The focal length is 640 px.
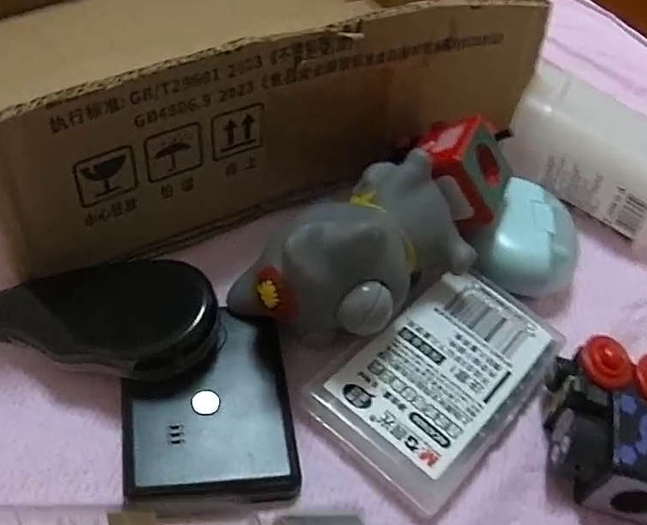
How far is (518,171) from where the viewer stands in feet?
0.959

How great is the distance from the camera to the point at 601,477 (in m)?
0.175

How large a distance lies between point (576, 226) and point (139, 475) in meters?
0.220

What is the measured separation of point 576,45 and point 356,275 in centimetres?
33.7

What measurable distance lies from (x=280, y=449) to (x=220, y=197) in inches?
3.94

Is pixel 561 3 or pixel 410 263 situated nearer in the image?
pixel 410 263

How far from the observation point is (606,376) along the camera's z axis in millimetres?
191

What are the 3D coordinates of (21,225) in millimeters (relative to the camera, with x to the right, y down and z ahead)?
(-94, -15, 188)

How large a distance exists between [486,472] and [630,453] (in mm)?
47

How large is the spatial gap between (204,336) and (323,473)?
0.177 ft

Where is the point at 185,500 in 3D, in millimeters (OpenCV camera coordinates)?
(-37, 66, 166)

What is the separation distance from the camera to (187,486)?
166 millimetres

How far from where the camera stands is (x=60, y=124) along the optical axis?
175 millimetres

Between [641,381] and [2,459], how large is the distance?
0.672 ft

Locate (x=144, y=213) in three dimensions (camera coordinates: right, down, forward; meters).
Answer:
(-0.061, -0.018, 0.218)

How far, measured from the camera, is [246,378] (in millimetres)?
192

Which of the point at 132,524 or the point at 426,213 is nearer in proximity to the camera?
the point at 132,524

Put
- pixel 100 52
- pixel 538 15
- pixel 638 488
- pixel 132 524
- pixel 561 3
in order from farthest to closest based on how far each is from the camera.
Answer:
1. pixel 561 3
2. pixel 100 52
3. pixel 538 15
4. pixel 638 488
5. pixel 132 524

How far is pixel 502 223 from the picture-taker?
0.789ft

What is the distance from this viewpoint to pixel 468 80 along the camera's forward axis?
0.269m

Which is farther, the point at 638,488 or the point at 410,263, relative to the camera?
the point at 410,263

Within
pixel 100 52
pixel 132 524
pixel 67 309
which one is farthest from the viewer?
pixel 100 52

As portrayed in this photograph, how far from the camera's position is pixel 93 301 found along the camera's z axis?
0.634 ft
